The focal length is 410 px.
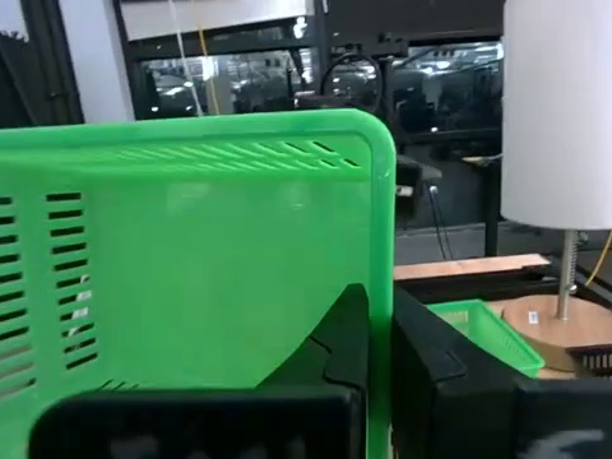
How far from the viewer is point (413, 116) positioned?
3.363m

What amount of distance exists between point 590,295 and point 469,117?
305.6 centimetres

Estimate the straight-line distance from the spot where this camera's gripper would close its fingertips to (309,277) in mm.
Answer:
56

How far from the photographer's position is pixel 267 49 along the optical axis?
11.182ft

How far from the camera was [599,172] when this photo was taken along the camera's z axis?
393 millimetres

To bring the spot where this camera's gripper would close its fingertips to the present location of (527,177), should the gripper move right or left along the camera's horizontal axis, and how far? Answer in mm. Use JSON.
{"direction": "right", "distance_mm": 227}

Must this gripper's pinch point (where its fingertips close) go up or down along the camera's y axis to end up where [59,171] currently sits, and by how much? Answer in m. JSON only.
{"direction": "up", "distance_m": 0.042}

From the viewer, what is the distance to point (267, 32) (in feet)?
11.096

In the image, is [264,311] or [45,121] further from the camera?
[45,121]

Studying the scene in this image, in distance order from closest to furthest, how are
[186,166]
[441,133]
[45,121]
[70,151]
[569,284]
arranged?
[70,151]
[186,166]
[569,284]
[45,121]
[441,133]

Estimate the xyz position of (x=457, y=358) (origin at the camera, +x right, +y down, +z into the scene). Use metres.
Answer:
(0.024, 0.021, 0.065)

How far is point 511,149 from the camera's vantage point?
0.455m

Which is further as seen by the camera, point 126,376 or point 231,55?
point 231,55

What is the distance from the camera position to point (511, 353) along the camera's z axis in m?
0.435

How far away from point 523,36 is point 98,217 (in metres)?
0.437

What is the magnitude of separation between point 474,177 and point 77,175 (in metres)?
3.527

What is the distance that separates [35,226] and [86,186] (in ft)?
0.092

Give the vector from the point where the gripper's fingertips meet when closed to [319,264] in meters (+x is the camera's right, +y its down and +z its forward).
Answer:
(-0.012, -0.005, 0.052)

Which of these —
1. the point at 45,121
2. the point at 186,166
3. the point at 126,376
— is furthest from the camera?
the point at 45,121

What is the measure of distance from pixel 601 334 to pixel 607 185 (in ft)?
0.619

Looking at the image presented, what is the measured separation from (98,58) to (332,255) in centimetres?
366.6

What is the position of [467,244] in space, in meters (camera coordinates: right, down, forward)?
(1.236, 0.113, 3.090)

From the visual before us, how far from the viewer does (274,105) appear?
3.511 metres

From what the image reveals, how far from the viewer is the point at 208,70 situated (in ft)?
11.628

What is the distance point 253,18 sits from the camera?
320.3cm

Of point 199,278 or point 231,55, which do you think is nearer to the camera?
point 199,278

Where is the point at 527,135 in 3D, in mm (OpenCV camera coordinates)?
(240, -102, 432)
